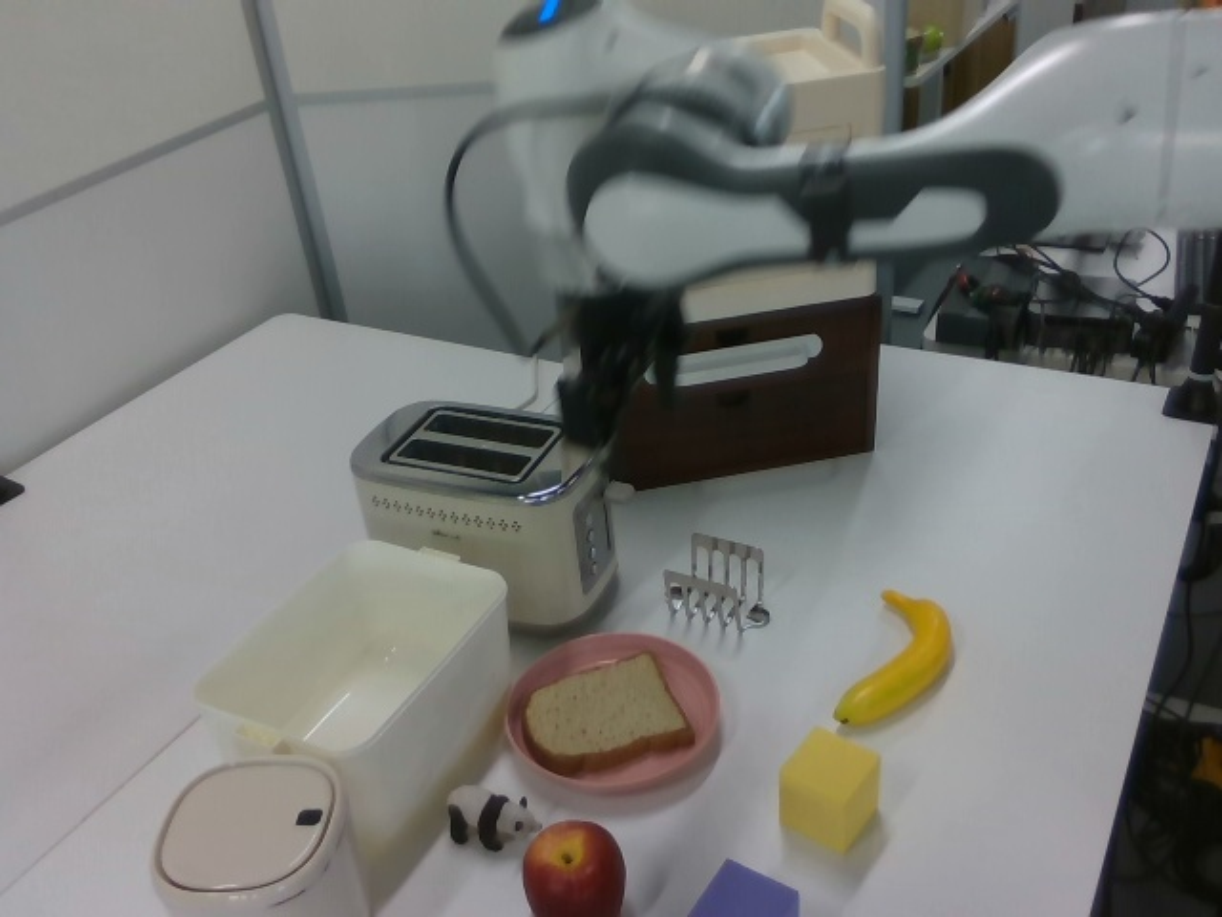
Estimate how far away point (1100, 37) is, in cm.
58.5
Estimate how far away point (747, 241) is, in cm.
62.5
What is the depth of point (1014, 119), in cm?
57.5
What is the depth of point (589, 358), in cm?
83.7
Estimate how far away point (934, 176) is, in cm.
58.0
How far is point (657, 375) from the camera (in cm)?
93.4
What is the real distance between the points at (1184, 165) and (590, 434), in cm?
42.1
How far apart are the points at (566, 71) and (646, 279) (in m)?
0.139
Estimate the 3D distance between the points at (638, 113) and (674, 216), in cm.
6.7
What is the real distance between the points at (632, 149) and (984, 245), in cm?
18.9
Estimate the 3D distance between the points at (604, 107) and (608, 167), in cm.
10.1
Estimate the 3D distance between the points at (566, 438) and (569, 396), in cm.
4.0
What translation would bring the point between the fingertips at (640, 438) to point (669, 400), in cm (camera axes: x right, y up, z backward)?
2.4, 3.1, -1.9
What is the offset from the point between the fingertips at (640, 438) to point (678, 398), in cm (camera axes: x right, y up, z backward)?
3.1, 3.3, -1.3
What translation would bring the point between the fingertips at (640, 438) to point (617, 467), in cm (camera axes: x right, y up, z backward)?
-1.8, -2.3, 4.0
